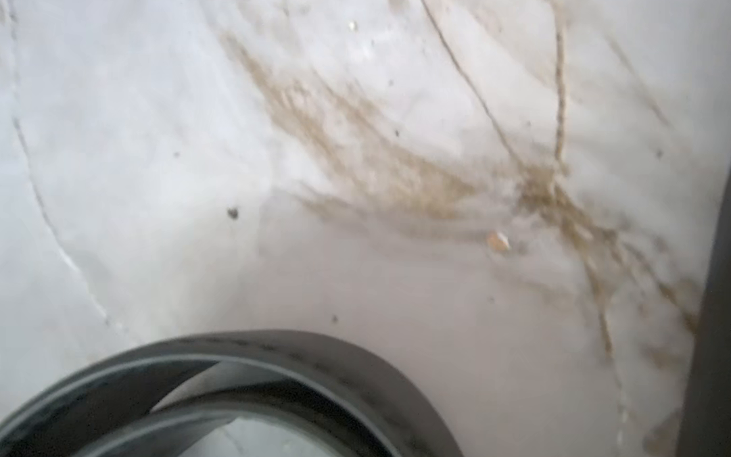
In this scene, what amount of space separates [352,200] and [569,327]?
2.25 inches

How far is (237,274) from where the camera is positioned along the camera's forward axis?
0.120 m

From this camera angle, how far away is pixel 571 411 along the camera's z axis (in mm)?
89

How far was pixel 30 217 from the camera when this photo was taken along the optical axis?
14.1 cm

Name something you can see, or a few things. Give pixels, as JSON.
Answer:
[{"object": "belt", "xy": [247, 384]}]

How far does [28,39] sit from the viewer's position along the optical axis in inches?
5.82

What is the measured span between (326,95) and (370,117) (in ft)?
0.039

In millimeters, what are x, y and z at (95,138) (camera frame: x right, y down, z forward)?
(-66, -20, 138)

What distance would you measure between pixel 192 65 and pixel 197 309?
0.057 metres

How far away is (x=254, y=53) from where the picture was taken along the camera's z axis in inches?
4.95

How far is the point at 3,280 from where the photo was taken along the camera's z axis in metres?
0.142

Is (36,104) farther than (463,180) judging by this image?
Yes

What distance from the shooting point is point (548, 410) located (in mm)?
90

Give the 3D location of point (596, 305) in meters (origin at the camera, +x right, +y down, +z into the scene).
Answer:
(0.050, 0.015, 0.090)

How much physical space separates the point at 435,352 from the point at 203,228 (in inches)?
2.53

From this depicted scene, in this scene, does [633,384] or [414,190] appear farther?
[414,190]

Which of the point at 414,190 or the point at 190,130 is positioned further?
the point at 190,130

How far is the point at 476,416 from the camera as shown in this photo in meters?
0.096
